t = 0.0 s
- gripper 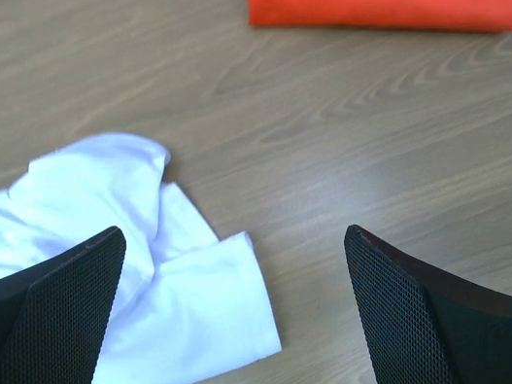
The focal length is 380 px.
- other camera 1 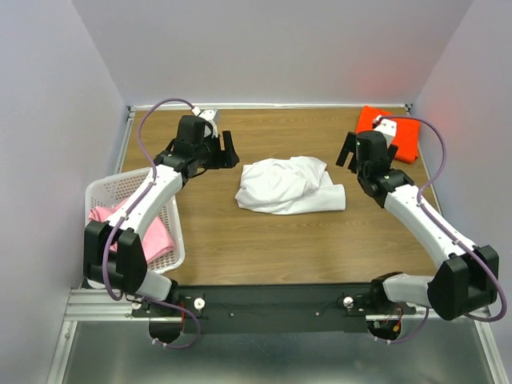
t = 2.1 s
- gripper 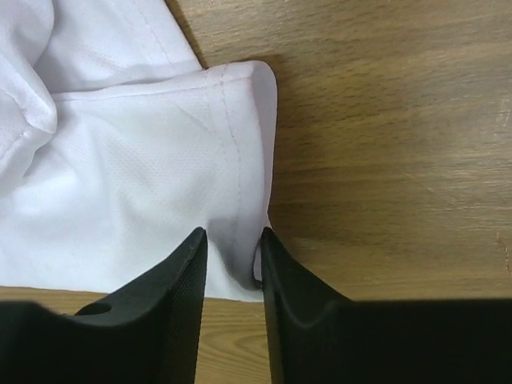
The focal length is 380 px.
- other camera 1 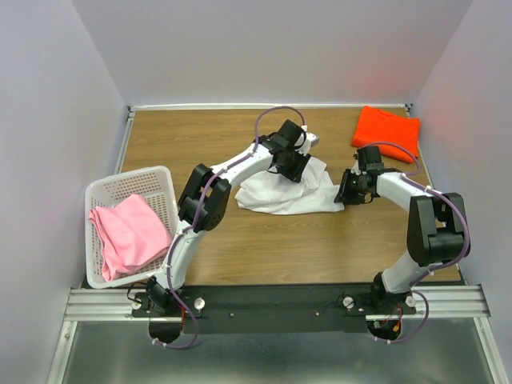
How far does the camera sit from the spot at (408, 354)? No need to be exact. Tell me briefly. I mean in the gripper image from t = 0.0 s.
Close to 10 centimeters.

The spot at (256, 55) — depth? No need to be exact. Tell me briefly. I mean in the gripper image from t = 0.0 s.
About 35 centimeters from the camera.

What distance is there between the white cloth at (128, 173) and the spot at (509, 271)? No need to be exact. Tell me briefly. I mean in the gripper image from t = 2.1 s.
About 14 centimeters.

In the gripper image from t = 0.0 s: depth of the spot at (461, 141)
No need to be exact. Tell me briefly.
Around 32 centimeters.

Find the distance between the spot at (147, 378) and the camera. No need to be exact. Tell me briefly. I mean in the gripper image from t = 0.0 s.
That's 29 centimeters.

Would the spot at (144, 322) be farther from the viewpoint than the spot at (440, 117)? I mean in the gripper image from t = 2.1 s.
no

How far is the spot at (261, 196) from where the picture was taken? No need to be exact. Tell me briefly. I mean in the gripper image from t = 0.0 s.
Close to 33 centimeters.

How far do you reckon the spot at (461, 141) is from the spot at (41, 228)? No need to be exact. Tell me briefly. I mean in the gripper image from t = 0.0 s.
Straight line: 36 centimeters.

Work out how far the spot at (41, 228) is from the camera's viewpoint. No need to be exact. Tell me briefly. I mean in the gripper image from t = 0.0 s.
I'd estimate 30 centimeters.

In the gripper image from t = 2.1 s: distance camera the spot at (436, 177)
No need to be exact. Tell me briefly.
I'd say 13 centimeters.

